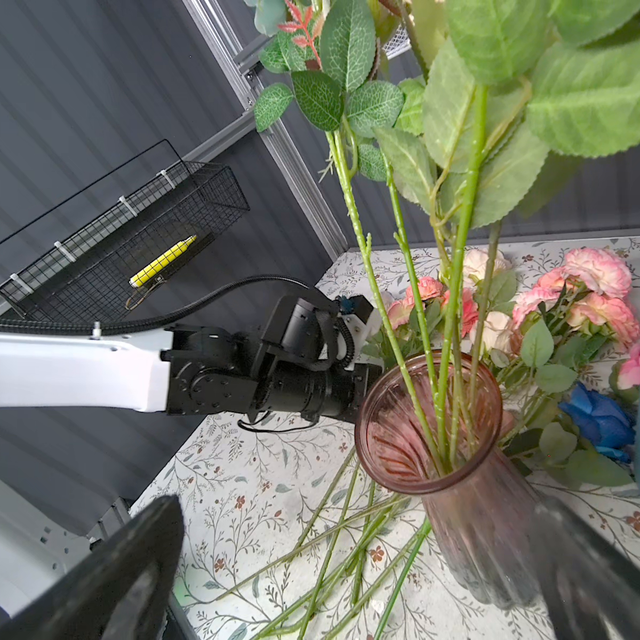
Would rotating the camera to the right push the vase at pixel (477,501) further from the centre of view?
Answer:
no
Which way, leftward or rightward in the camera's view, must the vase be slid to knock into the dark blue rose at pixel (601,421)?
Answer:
rightward
